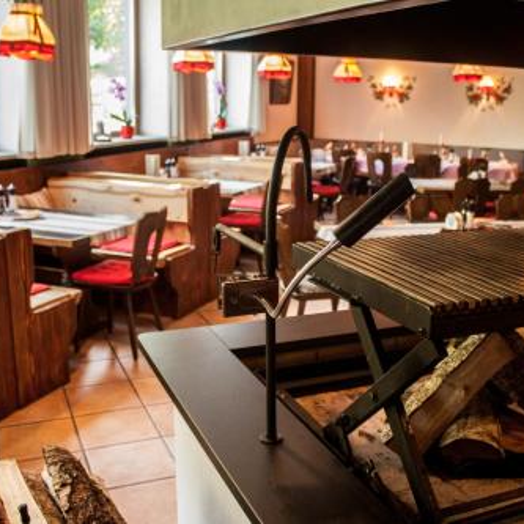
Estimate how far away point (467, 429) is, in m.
1.494
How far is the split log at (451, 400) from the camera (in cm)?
147.7
